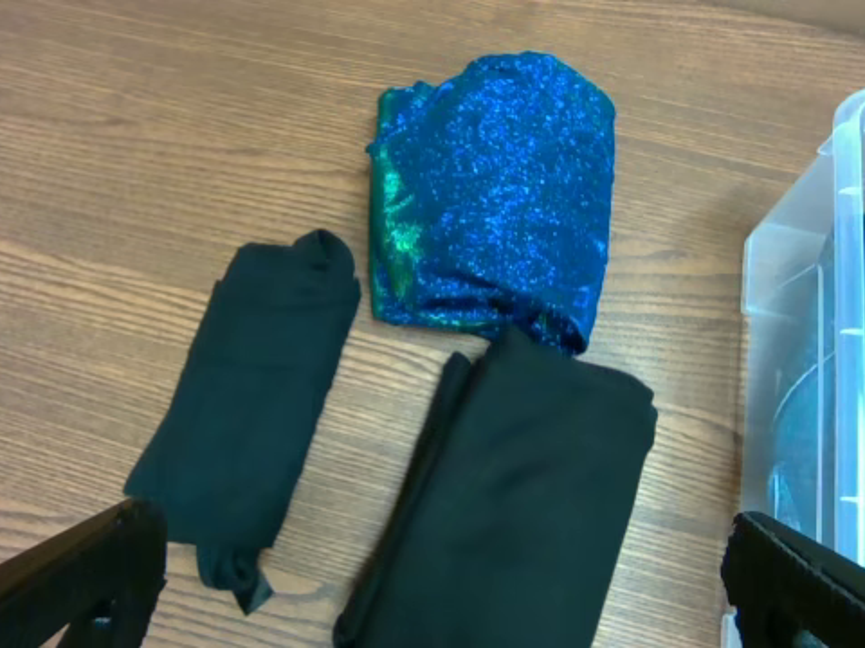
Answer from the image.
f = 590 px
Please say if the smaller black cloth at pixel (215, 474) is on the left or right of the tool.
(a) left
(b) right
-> (a) left
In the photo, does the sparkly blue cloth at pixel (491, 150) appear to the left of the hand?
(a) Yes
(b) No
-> (b) No
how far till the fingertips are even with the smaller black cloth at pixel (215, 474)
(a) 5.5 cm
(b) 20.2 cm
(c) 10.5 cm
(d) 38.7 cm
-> (b) 20.2 cm
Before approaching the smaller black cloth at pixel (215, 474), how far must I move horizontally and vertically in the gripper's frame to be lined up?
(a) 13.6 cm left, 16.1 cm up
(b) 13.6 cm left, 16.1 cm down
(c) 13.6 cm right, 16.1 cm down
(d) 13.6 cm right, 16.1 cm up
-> (b) 13.6 cm left, 16.1 cm down
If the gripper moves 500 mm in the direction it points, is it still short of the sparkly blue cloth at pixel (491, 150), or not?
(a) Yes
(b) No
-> (b) No
